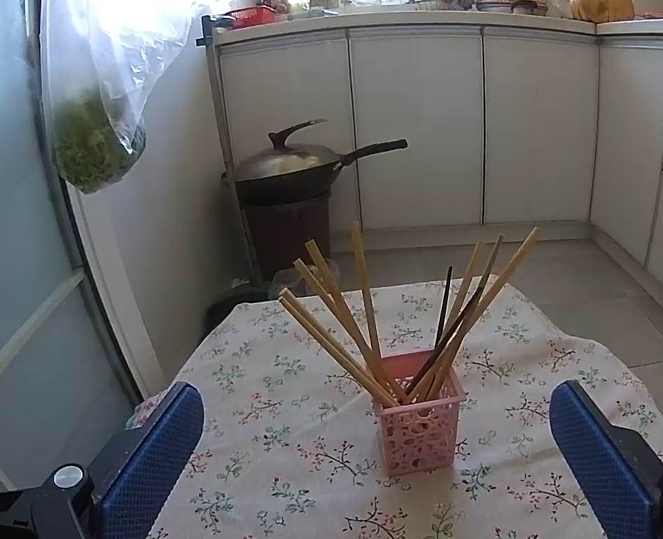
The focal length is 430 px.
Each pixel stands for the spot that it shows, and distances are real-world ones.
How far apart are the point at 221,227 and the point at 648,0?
5.936 feet

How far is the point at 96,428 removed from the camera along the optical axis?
462 millimetres

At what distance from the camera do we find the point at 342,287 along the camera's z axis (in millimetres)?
1273

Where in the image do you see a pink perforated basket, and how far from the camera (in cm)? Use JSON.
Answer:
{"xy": [419, 420], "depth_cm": 34.7}

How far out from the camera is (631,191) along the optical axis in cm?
101.6

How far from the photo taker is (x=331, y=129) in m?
1.26

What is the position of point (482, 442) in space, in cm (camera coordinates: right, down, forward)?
(15.3, 18.1, 39.9)

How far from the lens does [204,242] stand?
112.1cm

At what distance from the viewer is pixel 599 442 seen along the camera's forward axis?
2.95 inches

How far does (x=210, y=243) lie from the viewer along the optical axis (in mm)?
1151

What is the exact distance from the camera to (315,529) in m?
0.33

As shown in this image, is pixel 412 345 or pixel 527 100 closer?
pixel 412 345

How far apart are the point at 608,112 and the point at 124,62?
1.33m

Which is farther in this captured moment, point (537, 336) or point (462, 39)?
point (462, 39)

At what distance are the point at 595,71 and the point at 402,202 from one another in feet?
2.61

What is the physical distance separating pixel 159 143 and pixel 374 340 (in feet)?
2.37

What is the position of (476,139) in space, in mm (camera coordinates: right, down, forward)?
(447, -410, 1237)

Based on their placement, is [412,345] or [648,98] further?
[648,98]

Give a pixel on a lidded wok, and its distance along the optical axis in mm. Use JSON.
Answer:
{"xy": [303, 165], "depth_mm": 1058}
